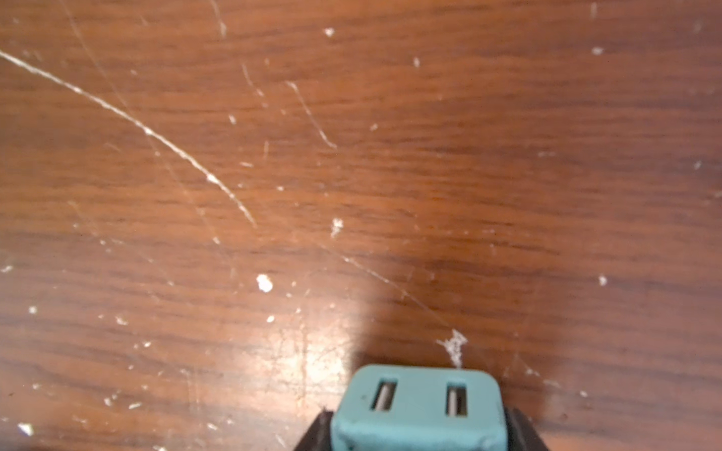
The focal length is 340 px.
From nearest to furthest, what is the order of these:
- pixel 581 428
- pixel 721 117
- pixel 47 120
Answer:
1. pixel 721 117
2. pixel 581 428
3. pixel 47 120

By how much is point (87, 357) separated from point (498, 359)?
0.136 metres

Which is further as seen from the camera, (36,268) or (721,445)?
(36,268)

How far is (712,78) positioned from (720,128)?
1.0 centimetres

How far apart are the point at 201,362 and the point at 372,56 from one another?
0.332 feet

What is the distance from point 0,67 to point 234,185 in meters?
0.072

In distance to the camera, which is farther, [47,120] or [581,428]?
[47,120]

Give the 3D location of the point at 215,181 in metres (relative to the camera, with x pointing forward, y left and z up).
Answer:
(0.100, 0.040, 0.011)

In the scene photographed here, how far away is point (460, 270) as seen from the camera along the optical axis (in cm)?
8.7

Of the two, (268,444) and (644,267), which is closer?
(644,267)

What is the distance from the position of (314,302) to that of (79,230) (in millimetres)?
77

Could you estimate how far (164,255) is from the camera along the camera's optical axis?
110 millimetres

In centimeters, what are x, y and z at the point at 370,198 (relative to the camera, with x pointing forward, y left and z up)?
(9.0, -0.3, 0.7)

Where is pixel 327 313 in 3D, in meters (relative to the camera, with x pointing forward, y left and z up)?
(0.100, 0.009, -0.024)

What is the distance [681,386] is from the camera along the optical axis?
0.257ft

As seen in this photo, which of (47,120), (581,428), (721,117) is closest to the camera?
(721,117)

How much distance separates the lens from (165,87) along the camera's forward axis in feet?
0.321

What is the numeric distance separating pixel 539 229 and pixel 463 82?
0.125ft

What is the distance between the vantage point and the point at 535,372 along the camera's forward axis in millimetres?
88

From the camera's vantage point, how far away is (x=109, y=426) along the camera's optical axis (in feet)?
0.428

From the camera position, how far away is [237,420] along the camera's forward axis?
115 millimetres

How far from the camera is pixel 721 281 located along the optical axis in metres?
0.072

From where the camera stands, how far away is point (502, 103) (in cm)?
7.6
